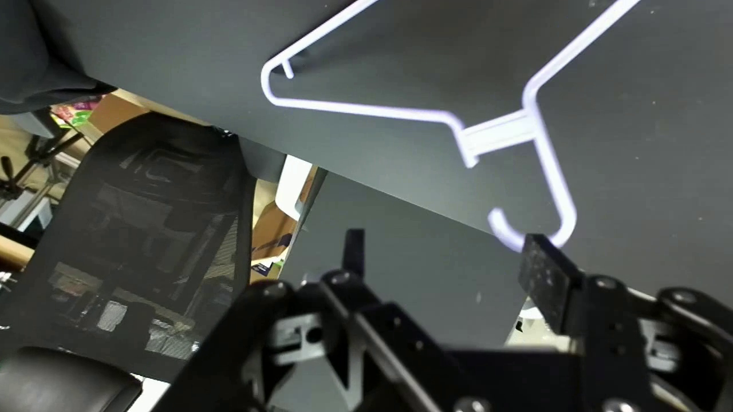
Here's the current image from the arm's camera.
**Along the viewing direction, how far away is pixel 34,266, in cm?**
84.0 cm

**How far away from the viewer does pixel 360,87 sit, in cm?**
33.8 cm

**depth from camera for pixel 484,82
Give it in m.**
0.295 m

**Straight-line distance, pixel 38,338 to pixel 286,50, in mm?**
796 mm

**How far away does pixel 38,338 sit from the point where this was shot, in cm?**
77.8 cm

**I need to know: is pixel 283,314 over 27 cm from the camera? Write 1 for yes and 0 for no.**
0

